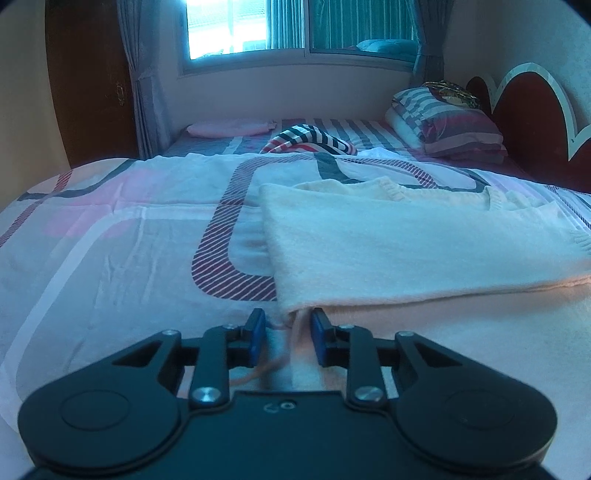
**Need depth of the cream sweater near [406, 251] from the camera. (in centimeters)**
19.4 centimeters

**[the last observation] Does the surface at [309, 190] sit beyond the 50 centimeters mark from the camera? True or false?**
False

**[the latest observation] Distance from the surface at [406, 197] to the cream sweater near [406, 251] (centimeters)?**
9.5 centimeters

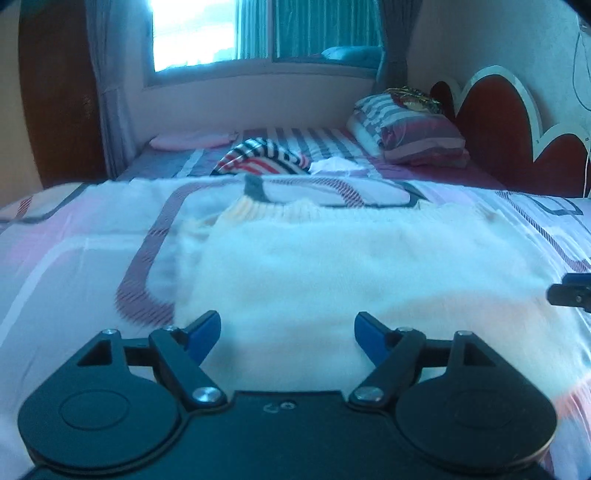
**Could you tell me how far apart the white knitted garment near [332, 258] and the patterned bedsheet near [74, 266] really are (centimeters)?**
26.7 centimeters

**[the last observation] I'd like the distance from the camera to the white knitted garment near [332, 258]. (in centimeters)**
24.0 centimeters

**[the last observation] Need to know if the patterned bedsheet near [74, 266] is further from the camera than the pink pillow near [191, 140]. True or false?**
False

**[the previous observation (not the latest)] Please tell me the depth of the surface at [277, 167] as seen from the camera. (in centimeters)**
33.9 centimeters

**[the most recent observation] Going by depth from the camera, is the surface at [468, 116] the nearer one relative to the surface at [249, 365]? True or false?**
False

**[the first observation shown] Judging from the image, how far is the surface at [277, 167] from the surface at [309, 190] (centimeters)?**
9.0 centimeters

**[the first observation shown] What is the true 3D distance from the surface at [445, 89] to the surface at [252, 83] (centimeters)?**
116.2 centimeters

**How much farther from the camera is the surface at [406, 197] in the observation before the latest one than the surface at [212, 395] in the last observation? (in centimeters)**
20.3 centimeters

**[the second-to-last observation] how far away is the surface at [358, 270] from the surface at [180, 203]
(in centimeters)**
20.2 centimeters

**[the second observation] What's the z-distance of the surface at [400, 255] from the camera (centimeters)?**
24.5 centimeters

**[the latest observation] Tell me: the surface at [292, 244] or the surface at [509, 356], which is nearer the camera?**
The surface at [509, 356]

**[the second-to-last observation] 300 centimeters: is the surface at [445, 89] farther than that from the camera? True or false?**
False

